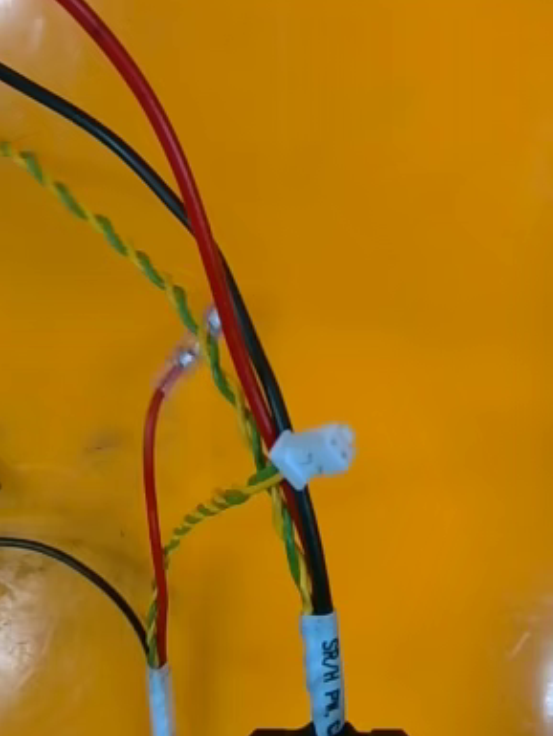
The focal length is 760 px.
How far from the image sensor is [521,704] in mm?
171

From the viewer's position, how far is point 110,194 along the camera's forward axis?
0.479ft

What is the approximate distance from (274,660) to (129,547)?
4.3 cm

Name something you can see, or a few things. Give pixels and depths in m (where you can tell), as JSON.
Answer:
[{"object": "thin wire", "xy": [81, 209]}, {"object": "yellow bin", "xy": [540, 157], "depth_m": 0.137}, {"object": "cable", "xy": [324, 671]}]

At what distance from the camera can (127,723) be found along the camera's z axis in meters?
0.18

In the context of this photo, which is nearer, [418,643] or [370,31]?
[370,31]

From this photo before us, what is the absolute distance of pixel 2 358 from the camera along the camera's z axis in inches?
6.20

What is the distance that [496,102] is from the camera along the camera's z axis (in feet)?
0.44

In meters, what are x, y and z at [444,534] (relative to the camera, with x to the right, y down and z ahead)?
(0.036, 0.036, 0.160)

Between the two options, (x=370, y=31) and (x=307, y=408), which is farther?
(x=307, y=408)

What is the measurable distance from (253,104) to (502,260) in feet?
0.18

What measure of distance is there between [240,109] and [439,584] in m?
0.11

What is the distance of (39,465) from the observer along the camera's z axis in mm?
163

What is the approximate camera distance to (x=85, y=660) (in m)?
0.18

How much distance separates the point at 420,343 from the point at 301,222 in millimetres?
33

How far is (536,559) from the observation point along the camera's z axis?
0.16 meters

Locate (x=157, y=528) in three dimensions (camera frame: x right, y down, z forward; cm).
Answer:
(-2.5, 3.5, 16.5)
